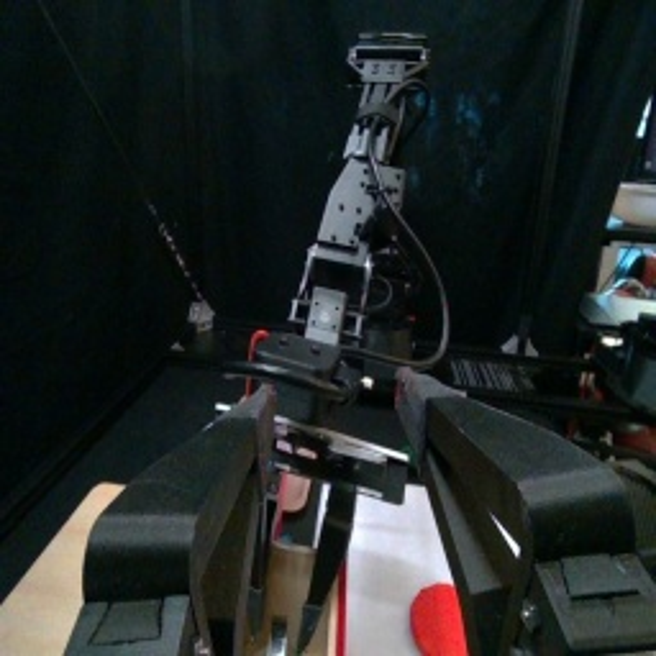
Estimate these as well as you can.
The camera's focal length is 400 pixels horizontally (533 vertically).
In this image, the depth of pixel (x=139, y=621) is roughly 3 inches.
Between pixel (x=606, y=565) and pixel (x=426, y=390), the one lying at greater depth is pixel (x=426, y=390).
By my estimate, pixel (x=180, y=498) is 3 inches from the camera.
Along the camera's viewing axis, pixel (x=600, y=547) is 3 inches out.
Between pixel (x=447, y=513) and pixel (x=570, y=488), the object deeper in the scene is pixel (x=447, y=513).
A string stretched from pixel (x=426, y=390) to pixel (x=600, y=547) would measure 2 inches.
